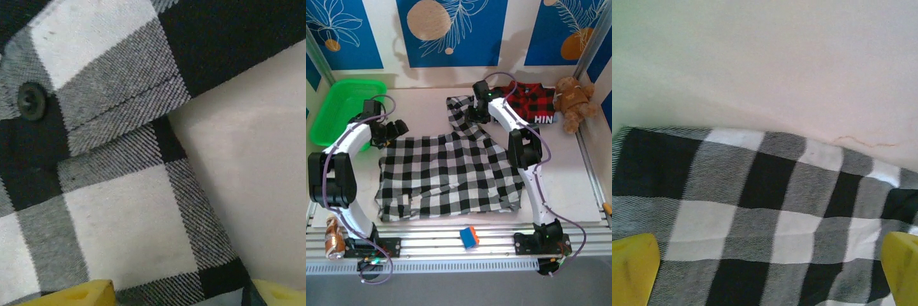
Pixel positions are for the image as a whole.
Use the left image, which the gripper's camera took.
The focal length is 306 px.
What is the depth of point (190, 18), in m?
0.081
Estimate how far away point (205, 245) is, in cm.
9.5
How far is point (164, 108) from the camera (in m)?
0.088
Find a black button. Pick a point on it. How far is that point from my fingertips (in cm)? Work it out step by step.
Where the fingertips would meet: at (180, 294), depth ≈ 9.4 cm
Black button: at (30, 101), depth ≈ 9.8 cm
Forward = object depth - fingertip depth = 9.8 - 9.4 = 0.4 cm
Right of the fingertips ≈ -4.9 cm
Down from the fingertips ≈ -6.1 cm
Distance = √(forward² + right² + down²) = √(0.4² + (-4.9)² + (-6.1)²) = 7.8 cm
